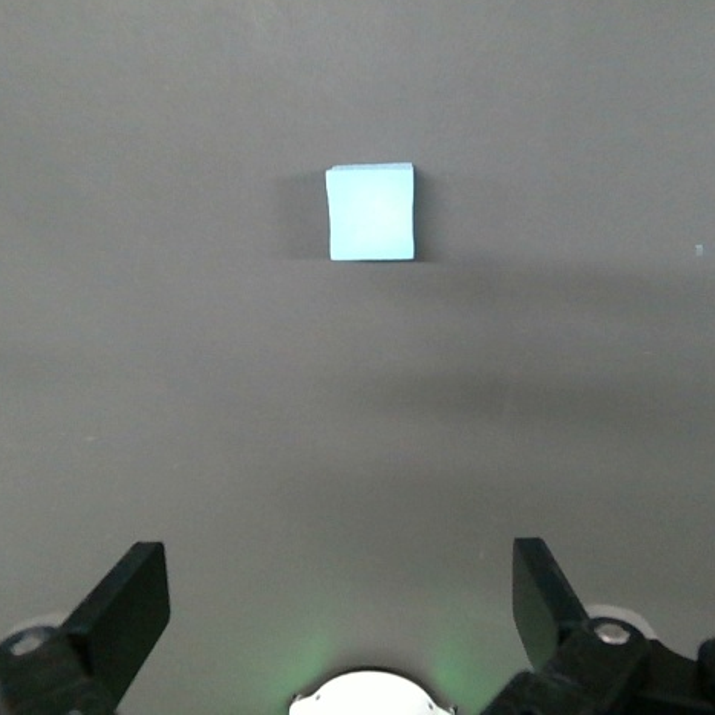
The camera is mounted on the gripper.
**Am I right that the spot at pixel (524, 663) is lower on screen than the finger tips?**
yes

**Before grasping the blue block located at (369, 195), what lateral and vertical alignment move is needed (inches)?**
right: 0 / up: 6

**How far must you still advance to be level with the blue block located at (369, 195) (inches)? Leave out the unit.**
11

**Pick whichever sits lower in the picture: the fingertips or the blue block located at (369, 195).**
the fingertips

